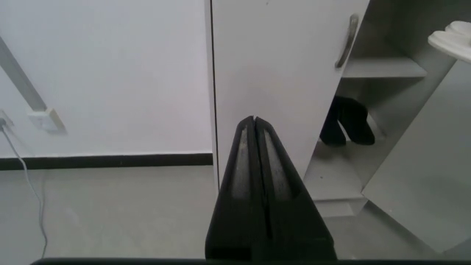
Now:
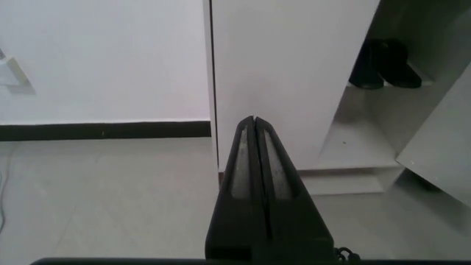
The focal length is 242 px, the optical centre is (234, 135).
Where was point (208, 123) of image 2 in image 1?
[210, 154]
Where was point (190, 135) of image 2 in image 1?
[195, 163]
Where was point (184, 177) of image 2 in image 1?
[191, 202]
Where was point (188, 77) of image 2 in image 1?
[194, 121]
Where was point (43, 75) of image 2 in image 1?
[75, 121]
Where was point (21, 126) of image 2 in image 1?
[53, 158]
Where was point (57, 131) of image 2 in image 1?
[82, 161]
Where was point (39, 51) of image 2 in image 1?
[74, 104]
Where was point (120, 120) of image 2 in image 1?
[136, 152]
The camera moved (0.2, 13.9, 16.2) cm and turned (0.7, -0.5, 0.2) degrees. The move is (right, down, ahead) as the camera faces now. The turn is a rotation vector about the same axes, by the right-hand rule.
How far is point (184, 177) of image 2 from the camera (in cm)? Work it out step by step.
Same point in image 1: (191, 202)
Lens distortion: small
With the camera's turn undone = (191, 202) rotated by (-0.7, 0.5, -0.2) degrees = (193, 205)
Shift in y = 205 - 177 = 28 px
Pixels from centre = 205 - 135 = 70 px
Depth = (focal length * move down - pixels from centre * move ahead) / shift = (242 * 13.9 - 70 * 16.2) / 28 = (3363.8 - 1134) / 28 = 2229.8 / 28 = 79.6 cm
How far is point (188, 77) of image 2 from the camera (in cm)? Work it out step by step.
Same point in image 1: (194, 121)
Lens distortion: small
With the camera's turn undone = (194, 121) rotated by (-0.7, 0.5, -0.2) degrees = (196, 124)
Shift in y = 124 - 77 = 47 px
Pixels from centre = 124 - 135 = -11 px
Depth = (focal length * move down - pixels from centre * move ahead) / shift = (242 * 13.9 - (-11) * 16.2) / 47 = (3363.8 - (-178.2)) / 47 = 3542 / 47 = 75.4 cm
